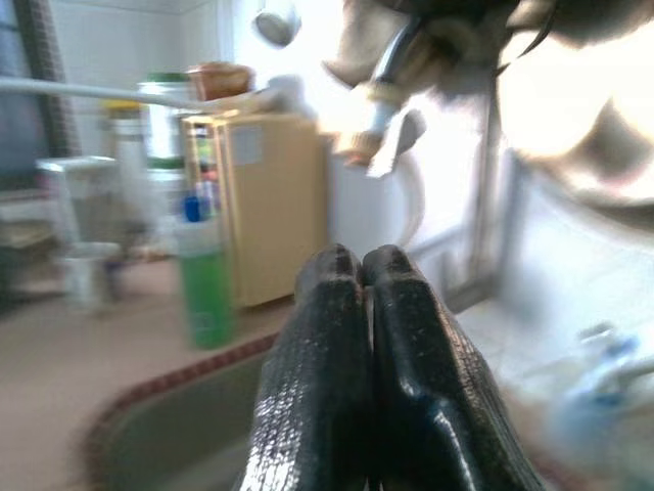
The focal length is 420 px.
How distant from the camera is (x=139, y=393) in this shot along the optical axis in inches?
18.67

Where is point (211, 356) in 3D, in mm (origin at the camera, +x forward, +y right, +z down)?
(537, -150, 153)

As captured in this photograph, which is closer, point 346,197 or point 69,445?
point 69,445

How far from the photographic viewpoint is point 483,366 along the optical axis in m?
0.063

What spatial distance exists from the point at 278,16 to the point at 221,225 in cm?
39.4

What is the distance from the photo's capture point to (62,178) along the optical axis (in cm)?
76.4

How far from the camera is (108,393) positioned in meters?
0.471

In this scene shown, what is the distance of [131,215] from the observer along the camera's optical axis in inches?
35.33

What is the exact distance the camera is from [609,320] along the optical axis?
14.69 inches

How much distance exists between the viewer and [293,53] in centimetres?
69.6

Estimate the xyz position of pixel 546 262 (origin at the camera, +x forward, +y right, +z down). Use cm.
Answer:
(41.1, 22.1, 2.3)

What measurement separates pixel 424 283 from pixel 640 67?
0.281m

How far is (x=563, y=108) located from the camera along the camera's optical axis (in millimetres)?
307

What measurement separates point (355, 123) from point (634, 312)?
0.966 feet

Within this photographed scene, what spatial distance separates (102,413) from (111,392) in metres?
0.033

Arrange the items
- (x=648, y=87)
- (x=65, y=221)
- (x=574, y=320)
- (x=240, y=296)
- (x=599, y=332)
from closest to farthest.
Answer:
1. (x=648, y=87)
2. (x=599, y=332)
3. (x=574, y=320)
4. (x=240, y=296)
5. (x=65, y=221)

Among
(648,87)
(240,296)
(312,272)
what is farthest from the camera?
(240,296)

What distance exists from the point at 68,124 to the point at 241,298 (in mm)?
713

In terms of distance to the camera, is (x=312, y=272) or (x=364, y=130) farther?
(x=364, y=130)

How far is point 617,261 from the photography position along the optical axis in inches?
14.12

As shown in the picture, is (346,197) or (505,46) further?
(346,197)

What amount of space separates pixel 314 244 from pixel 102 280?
12.93 inches

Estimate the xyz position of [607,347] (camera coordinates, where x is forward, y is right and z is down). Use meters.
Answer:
(0.298, 0.205, 0.079)
